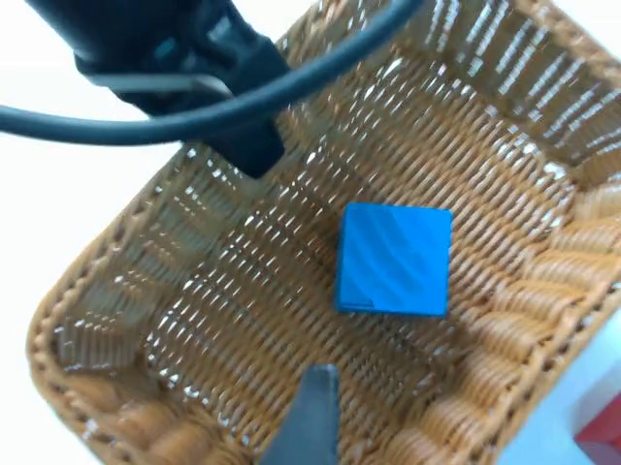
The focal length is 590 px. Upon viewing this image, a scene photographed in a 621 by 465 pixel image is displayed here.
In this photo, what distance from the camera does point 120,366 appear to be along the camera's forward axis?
33.6cm

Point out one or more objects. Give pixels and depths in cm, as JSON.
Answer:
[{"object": "cube", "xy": [395, 258], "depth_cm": 30.2}]

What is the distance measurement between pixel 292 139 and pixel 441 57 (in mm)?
120

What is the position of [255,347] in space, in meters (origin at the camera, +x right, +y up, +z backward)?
(-0.033, -0.060, -0.364)

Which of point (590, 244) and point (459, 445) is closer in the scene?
point (459, 445)

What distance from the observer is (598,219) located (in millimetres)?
360

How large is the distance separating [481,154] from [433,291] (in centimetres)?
14.0

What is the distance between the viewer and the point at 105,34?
200 millimetres

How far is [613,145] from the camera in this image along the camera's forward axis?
0.348 meters

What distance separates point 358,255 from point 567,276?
118mm

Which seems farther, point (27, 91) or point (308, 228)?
point (27, 91)

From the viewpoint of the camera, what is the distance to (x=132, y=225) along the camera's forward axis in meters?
0.286

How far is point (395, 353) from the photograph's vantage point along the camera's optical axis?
1.208ft

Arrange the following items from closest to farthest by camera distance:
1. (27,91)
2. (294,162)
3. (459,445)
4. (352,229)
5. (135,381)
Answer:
(459,445) → (352,229) → (135,381) → (294,162) → (27,91)

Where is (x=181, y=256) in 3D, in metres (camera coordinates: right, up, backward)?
(-0.074, -0.004, -0.344)

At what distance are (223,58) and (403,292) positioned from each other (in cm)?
15.2

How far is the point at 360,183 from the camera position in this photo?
0.387 metres

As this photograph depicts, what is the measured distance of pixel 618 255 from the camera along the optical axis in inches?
12.02
